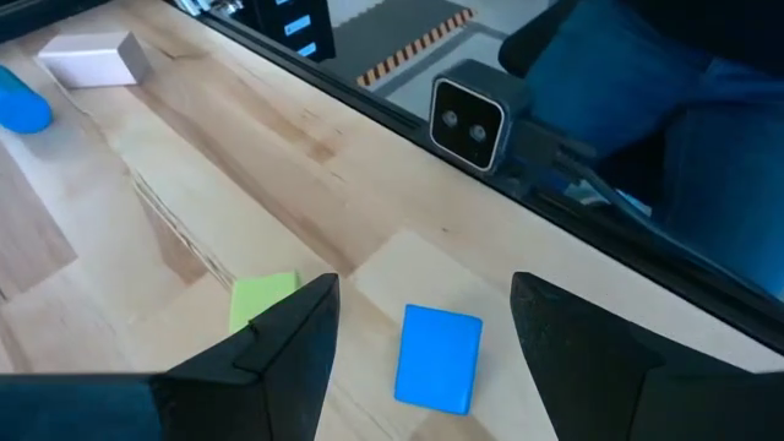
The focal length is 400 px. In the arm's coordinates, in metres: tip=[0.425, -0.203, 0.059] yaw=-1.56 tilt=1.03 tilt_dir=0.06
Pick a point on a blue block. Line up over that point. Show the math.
Blue block: at (437, 359)
Spot straight below the gripper: (433, 359)
Gap right in the image ≈ 0.002 m
Gap up in the image ≈ 0.001 m
Image right, in the arm's axes = (cos(yaw), sin(yaw)) = (cos(-1.56), sin(-1.56)) = (0.011, -1.000)
Image up, in the arm's axes = (-sin(yaw), cos(yaw)) = (1.000, 0.011)
Move = gap right × image right + gap up × image up = 0.002 × (0.011, -1.000) + 0.001 × (1.000, 0.011) = (0.001, -0.002) m
New position = tip + move = (0.425, -0.203) + (0.001, -0.002) = (0.426, -0.205) m
Length of the move = √(0.001² + (-0.002)²) = 0.002 m
Lined up to begin with (within 0.02 m)? 0.002 < 0.02, so yes
